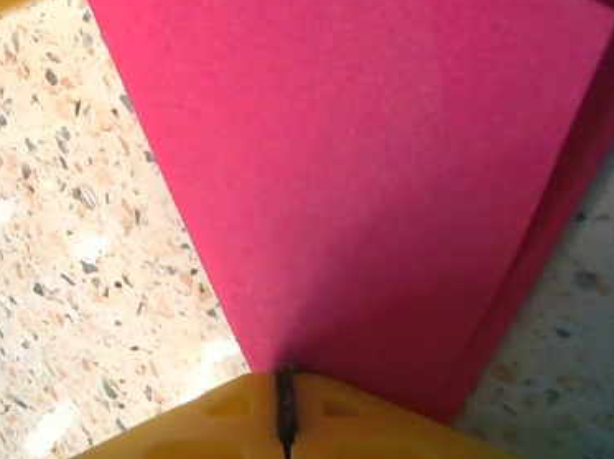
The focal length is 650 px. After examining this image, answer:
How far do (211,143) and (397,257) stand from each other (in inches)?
1.14

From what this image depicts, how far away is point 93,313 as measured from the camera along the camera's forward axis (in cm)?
11.6

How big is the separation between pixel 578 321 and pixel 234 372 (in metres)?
0.053

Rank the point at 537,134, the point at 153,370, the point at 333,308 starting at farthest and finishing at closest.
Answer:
the point at 153,370
the point at 333,308
the point at 537,134

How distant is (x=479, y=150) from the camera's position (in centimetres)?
6.7

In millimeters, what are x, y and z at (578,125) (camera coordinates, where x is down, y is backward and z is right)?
(-10, -61, 26)

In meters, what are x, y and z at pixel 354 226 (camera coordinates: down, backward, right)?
(-0.001, -0.078, 0.006)

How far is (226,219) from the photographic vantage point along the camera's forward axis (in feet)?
0.293

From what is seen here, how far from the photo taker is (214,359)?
103 millimetres

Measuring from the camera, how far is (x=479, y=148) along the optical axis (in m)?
0.067

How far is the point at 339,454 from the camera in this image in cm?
7.2

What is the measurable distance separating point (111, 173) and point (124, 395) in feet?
0.146

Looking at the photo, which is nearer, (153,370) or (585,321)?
(585,321)

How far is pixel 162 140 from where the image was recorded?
9.0cm

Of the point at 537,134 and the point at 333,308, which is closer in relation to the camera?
the point at 537,134

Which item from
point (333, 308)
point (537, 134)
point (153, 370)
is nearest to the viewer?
point (537, 134)

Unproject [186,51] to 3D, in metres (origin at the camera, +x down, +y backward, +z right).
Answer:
(-0.023, -0.082, -0.016)

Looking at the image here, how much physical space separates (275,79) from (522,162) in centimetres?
3.0

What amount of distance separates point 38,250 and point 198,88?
54 millimetres

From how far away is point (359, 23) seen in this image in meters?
0.068

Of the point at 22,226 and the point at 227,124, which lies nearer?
the point at 227,124

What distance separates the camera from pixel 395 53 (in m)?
0.067

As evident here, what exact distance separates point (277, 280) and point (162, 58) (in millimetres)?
34
